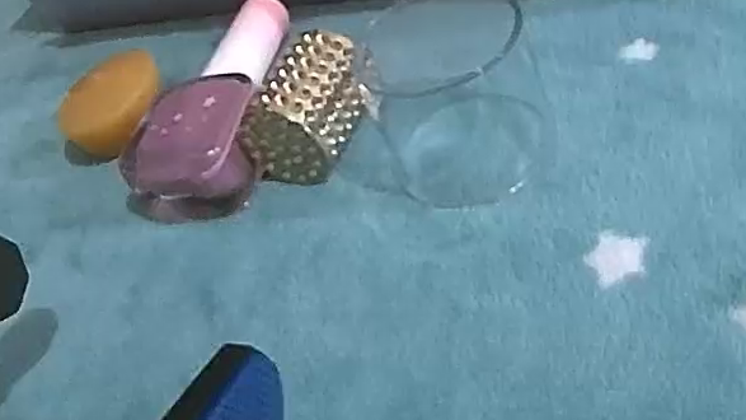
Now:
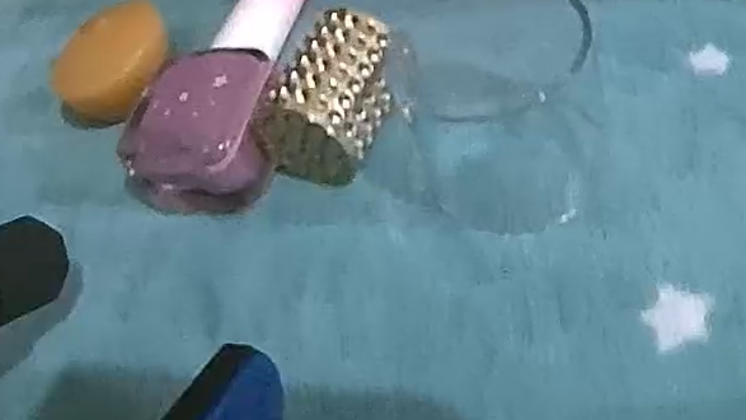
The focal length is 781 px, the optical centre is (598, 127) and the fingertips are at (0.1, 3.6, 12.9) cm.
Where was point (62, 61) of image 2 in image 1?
[64, 109]
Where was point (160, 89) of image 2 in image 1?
[156, 115]
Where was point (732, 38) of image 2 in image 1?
[660, 32]
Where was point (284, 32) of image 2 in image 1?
[264, 62]
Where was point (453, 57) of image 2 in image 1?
[411, 62]
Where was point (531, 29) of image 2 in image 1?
[476, 27]
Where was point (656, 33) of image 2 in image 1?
[593, 36]
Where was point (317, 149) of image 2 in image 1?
[297, 152]
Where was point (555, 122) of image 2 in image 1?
[504, 114]
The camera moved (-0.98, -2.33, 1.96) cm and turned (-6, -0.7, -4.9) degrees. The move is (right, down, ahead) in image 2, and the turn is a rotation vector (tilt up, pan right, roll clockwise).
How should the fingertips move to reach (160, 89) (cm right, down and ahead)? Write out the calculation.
Same point in image 1: (156, 115)
Lens distortion: large, but it mostly cancels out here
Without the rotation = (156, 115) rotated by (6, 0.7, 4.9) degrees = (170, -4)
Disparity in y = -4 - 89 = -93 px
Pixels from centre = -4 - 127 = -131 px
Depth = (focal length · move down - pixels from centre · move ahead) / disparity = (781 · (-2.33) - (-131) · 1.96) / (-93) = (-1819.73 - (-256.76)) / (-93) = -1562.97 / (-93) = 16.8 cm
Right of the camera ≈ -10.6 cm
Down from the camera ≈ -0.9 cm
From the fingertips = (right, down, depth) - fingertips = (-10.6, -0.9, 16.8) - (0.1, 3.6, 12.9) = (-10.7, -4.5, 3.9) cm
Would closing now pinch that exact spot? no
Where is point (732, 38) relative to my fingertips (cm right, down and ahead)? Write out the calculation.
Same point in image 1: (660, 32)
Lens distortion: small
Without the rotation = (660, 32) rotated by (6, 0.7, 4.9) degrees = (682, -46)
Disparity in y = -46 - 38 = -84 px
Pixels from centre = -46 - 127 = -173 px
Depth = (focal length · move down - pixels from centre · move ahead) / disparity = (781 · (-2.33) - (-173) · 1.96) / (-84) = (-1819.73 - (-339.08)) / (-84) = -1480.65 / (-84) = 17.6 cm
Right of the camera = (x - centre x) · depth / focal length = (732 - 598) · 17.6 / 781 = 3.0 cm
Down from the camera = (y - centre y) · depth / focal length = (38 - 127) · 17.6 / 781 = -2.0 cm
From the fingertips = (right, down, depth) - fingertips = (3.0, -2.0, 17.6) - (0.1, 3.6, 12.9) = (2.9, -5.6, 4.7) cm
Would closing now pinch that exact spot? no
